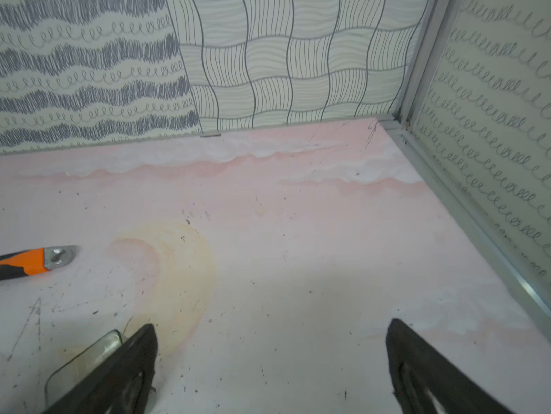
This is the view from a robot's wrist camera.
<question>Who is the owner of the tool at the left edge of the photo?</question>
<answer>The photo cannot reveal this</answer>
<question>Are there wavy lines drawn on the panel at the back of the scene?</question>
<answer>Yes, there are</answer>
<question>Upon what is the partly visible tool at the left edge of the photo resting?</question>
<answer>On the pale pink and white surface</answer>
<question>Say the depth of point [356, 131]. Round it. Say it as you would aloud.</question>
<answer>Forty centimetres.</answer>
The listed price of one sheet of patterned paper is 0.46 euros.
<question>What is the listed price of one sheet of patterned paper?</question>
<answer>The listed price of one sheet is 0.46 euros.</answer>
